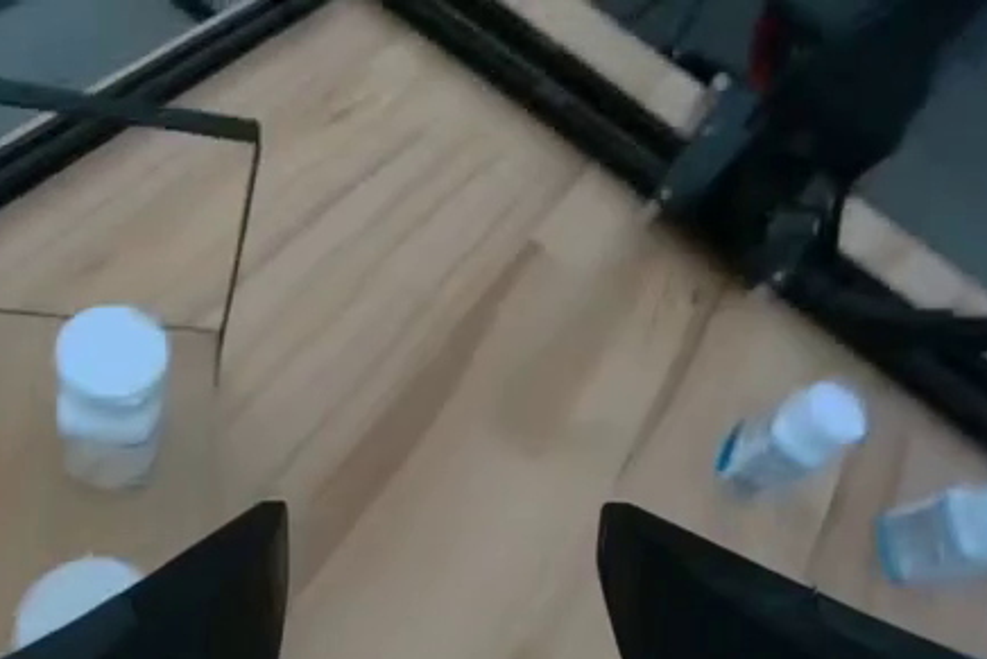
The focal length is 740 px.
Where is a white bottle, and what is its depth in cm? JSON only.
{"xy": [963, 533], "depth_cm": 43.7}
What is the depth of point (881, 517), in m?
0.507
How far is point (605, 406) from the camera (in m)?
0.487
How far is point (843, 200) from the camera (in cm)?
53.5
